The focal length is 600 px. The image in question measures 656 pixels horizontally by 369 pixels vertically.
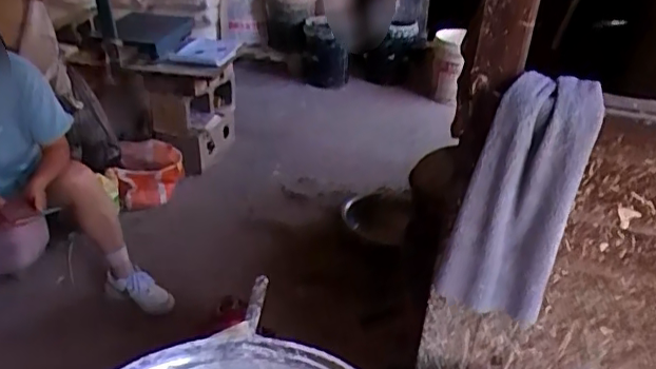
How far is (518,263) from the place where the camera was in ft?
3.572

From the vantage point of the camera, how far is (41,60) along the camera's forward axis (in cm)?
260.9

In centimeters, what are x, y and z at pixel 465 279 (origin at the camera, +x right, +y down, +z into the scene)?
(26.0, 18.1, 112.6)

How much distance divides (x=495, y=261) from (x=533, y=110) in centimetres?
28.9

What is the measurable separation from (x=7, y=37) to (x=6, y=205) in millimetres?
912

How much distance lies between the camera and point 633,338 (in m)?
1.150

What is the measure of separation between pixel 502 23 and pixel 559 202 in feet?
1.044

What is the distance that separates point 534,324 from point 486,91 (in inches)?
19.32

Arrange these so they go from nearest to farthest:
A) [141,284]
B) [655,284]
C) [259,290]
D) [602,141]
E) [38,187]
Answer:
[602,141]
[655,284]
[259,290]
[38,187]
[141,284]

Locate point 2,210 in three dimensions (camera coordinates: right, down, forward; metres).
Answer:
(-0.987, 0.078, 1.806)

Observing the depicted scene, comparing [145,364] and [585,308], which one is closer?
[145,364]

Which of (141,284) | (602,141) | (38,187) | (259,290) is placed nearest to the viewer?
(602,141)

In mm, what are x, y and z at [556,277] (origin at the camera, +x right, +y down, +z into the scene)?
(439, 179, 1145)

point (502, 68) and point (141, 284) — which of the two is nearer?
point (502, 68)

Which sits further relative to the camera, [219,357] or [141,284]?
[141,284]

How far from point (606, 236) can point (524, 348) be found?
12.49 inches

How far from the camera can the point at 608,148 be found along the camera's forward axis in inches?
39.01

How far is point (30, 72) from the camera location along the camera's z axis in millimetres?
2325

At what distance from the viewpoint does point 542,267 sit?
106.0cm

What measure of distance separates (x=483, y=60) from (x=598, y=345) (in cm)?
61.3

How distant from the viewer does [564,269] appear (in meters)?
1.129

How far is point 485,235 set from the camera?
1.075 meters

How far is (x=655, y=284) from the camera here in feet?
3.556
